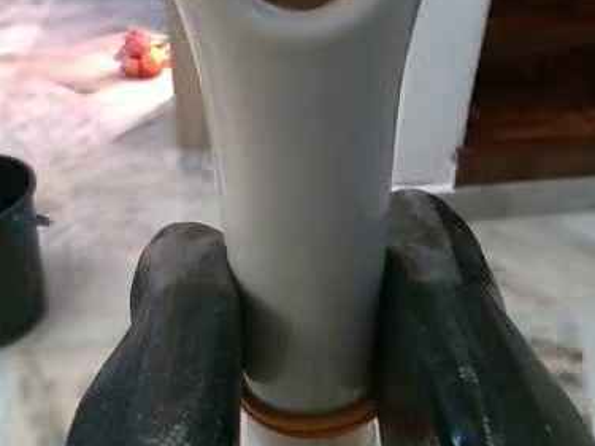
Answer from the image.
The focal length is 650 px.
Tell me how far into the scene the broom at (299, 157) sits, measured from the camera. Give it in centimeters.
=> From the viewpoint of this photo, the broom at (299, 157) is 6.8 centimeters away.
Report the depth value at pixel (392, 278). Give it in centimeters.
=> In this image, the depth of pixel (392, 278) is roughly 8.5 centimeters.
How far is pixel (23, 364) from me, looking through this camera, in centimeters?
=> Pixel (23, 364) is at a depth of 107.0 centimeters.
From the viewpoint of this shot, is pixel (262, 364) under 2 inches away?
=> No
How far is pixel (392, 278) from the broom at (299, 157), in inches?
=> Pixel (392, 278) and the broom at (299, 157) sit about 1.0 inches from each other.
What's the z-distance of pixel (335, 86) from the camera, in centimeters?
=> Pixel (335, 86) sits 6.4 centimeters from the camera.
